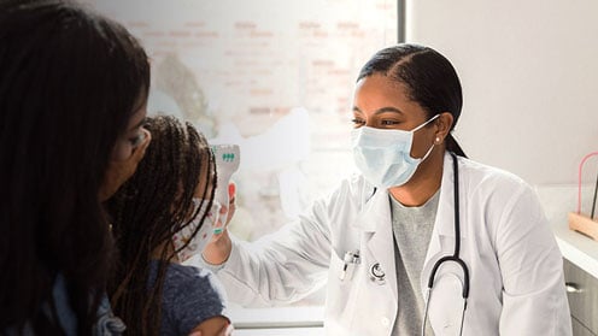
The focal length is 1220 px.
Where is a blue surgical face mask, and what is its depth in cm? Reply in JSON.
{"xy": [386, 154], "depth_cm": 189.5}
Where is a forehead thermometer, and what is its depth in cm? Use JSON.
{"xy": [223, 176], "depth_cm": 177.0}
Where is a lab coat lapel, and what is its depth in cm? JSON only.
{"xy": [441, 222], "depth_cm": 189.3}
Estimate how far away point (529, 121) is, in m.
2.464
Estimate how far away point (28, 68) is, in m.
1.220
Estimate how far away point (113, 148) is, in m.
1.260
